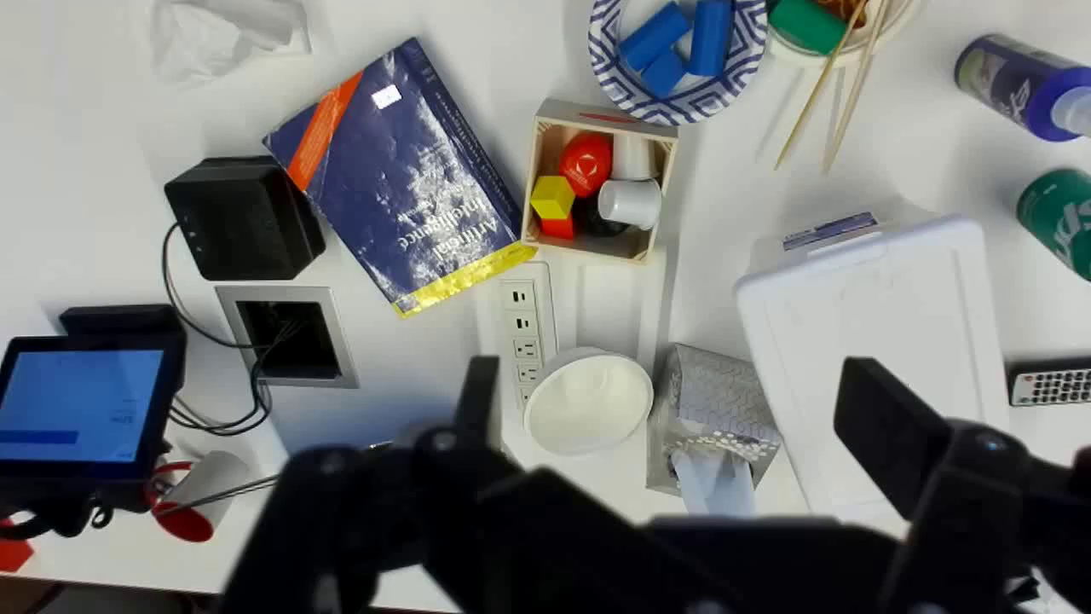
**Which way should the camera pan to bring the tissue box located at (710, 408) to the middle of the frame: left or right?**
right

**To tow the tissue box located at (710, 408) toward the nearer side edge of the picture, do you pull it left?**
no

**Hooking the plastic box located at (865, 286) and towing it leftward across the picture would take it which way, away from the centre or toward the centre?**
toward the centre

